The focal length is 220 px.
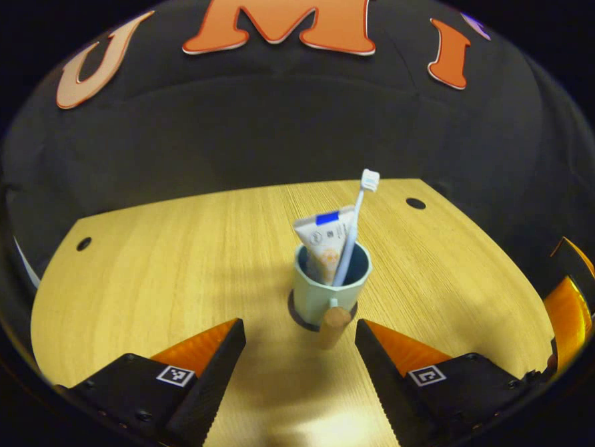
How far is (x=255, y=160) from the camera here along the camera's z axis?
0.46m

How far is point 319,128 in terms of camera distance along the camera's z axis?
0.43 metres

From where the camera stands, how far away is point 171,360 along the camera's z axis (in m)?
0.07

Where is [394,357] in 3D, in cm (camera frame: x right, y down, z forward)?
(5.1, 7.9, 8.2)

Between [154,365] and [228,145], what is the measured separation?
0.45 metres

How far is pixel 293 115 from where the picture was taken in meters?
0.40

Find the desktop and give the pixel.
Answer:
(160, 277)

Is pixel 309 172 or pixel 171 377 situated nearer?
pixel 171 377

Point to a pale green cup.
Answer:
(329, 290)

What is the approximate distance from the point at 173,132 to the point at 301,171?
31.8cm

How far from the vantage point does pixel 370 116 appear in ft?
1.41

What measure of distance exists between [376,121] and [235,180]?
0.37 meters

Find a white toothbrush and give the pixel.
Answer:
(356, 219)

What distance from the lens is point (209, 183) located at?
471 mm

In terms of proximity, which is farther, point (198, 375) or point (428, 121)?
point (428, 121)

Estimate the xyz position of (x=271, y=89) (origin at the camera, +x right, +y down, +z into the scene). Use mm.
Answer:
(-52, -300, 342)

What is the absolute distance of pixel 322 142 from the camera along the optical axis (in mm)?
463

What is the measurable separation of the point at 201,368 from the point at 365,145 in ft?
1.80

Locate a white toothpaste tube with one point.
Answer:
[325,240]

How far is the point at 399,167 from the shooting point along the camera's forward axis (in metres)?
0.54

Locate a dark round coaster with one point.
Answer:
(295, 315)

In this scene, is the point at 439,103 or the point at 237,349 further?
the point at 439,103
